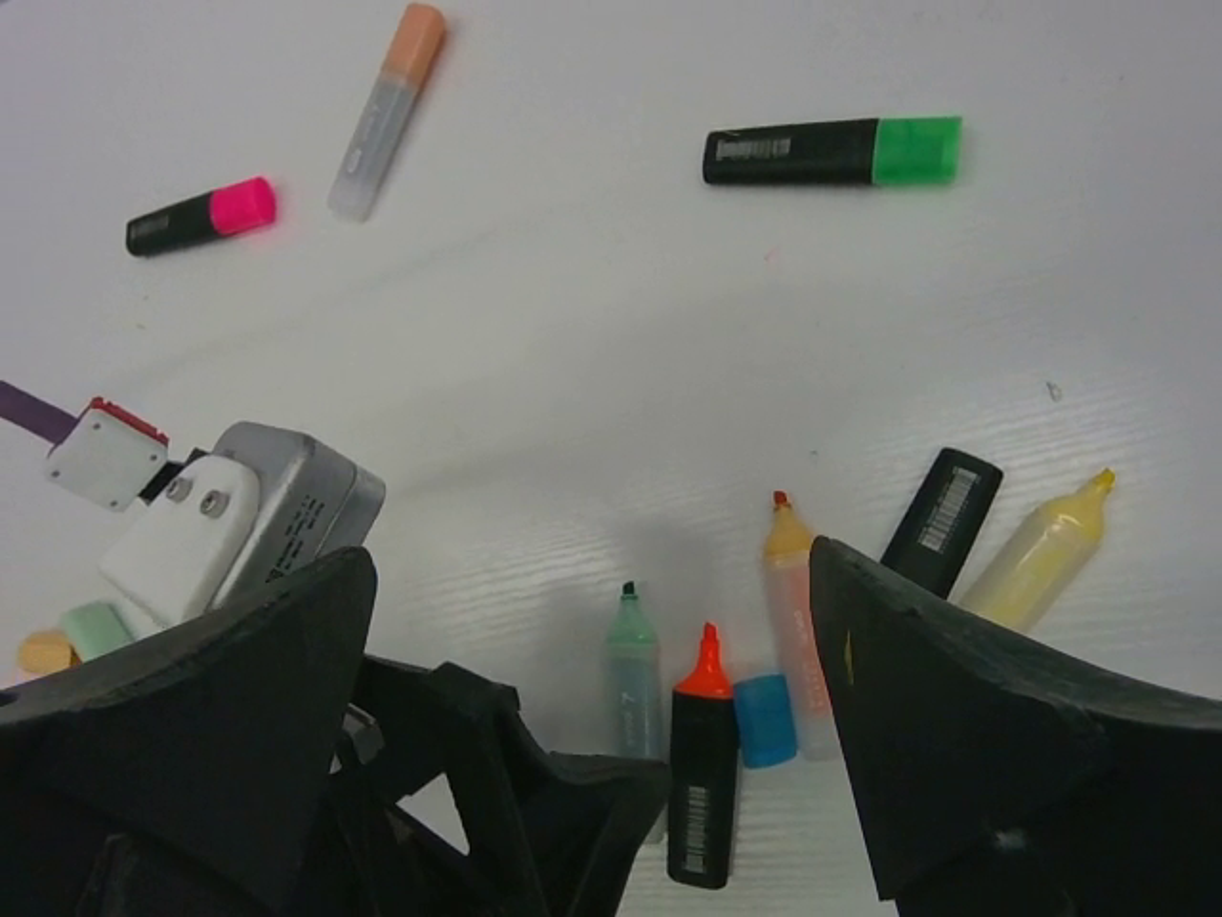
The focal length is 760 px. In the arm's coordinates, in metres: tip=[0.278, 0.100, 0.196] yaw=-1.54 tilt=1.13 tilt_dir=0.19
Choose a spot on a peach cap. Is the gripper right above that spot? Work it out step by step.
Peach cap: pixel (413, 39)
Where the gripper would land: (745, 599)
Gap right in the picture ≈ -0.151 m
Gap up in the picture ≈ 0.292 m
Picture right, in the arm's axes = (cos(yaw), sin(yaw)) = (cos(-1.54), sin(-1.54)) = (0.031, -1.000)
Picture up, in the arm's axes = (-sin(yaw), cos(yaw)) = (1.000, 0.031)
Move = gap right · picture right + gap up · picture up = -0.151 · (0.031, -1.000) + 0.292 · (1.000, 0.031) = (0.287, 0.160) m
Goal = tip + move = (0.278, 0.100) + (0.287, 0.160) = (0.565, 0.260) m
Distance to move = √(0.287² + 0.160²) = 0.329 m
Lined up (within 0.02 m)? 0.329 ≥ 0.02, so no
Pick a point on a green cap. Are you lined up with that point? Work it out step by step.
Green cap: pixel (917, 149)
Where the gripper would land: (745, 599)
Gap right in the picture ≈ 0.082 m
Gap up in the picture ≈ 0.174 m
Picture right, in the arm's axes = (cos(yaw), sin(yaw)) = (cos(-1.54), sin(-1.54)) = (0.031, -1.000)
Picture up, in the arm's axes = (-sin(yaw), cos(yaw)) = (1.000, 0.031)
Move = gap right · picture right + gap up · picture up = 0.082 · (0.031, -1.000) + 0.174 · (1.000, 0.031) = (0.177, -0.077) m
Goal = tip + move = (0.278, 0.100) + (0.177, -0.077) = (0.455, 0.023) m
Distance to move = √(0.177² + (-0.077)²) = 0.193 m
Lined up (within 0.02 m)? 0.193 ≥ 0.02, so no
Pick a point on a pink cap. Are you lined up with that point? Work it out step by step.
Pink cap: pixel (243, 203)
Where the gripper would land: (745, 599)
Gap right in the picture ≈ -0.260 m
Gap up in the picture ≈ 0.222 m
Picture right, in the arm's axes = (cos(yaw), sin(yaw)) = (cos(-1.54), sin(-1.54)) = (0.031, -1.000)
Picture up, in the arm's axes = (-sin(yaw), cos(yaw)) = (1.000, 0.031)
Move = gap right · picture right + gap up · picture up = -0.260 · (0.031, -1.000) + 0.222 · (1.000, 0.031) = (0.214, 0.267) m
Goal = tip + move = (0.278, 0.100) + (0.214, 0.267) = (0.492, 0.367) m
Distance to move = √(0.214² + 0.267²) = 0.342 m
Lined up (within 0.02 m)? 0.342 ≥ 0.02, so no
